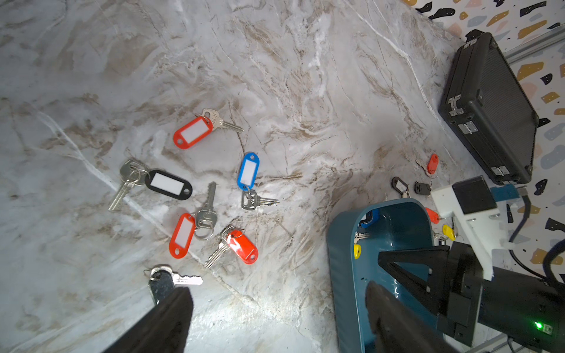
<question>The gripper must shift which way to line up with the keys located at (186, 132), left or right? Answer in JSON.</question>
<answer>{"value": "left"}</answer>
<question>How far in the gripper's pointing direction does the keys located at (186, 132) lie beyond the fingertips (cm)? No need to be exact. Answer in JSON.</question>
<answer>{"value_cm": 17}</answer>
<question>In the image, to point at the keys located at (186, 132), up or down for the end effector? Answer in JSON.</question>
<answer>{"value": "up"}</answer>
